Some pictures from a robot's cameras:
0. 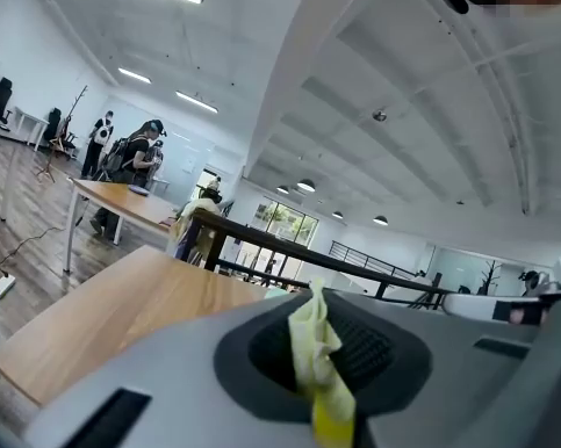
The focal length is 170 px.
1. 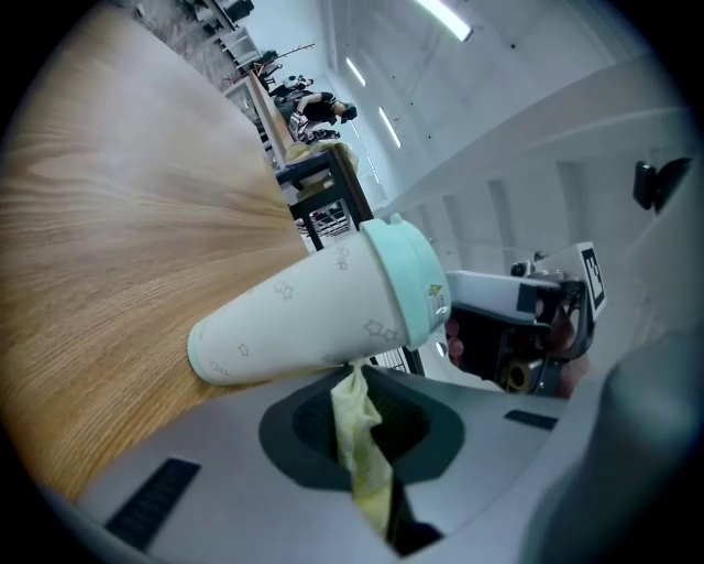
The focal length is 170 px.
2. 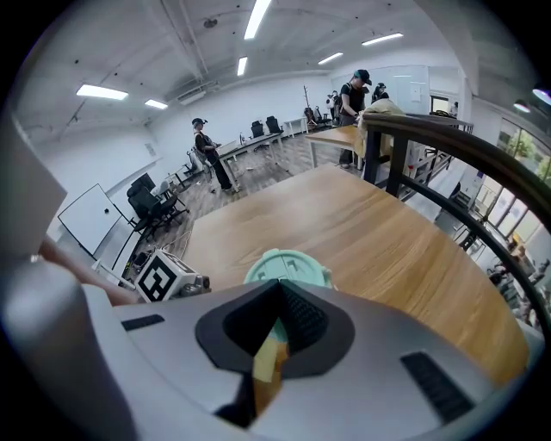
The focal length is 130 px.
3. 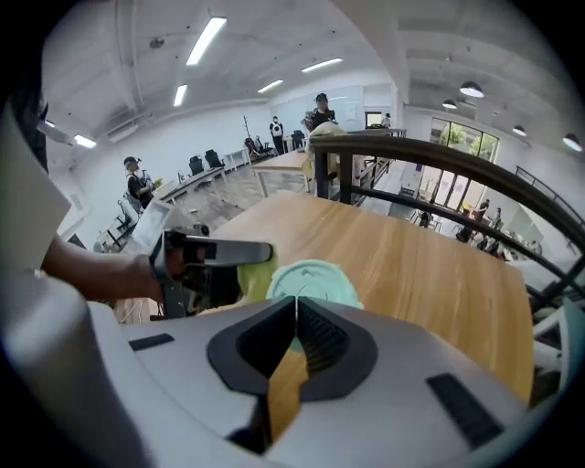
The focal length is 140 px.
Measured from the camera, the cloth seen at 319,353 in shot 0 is 0.3 feet away.
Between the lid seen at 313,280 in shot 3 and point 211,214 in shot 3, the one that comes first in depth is the lid seen at 313,280 in shot 3.
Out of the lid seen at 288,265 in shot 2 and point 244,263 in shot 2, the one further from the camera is point 244,263 in shot 2.
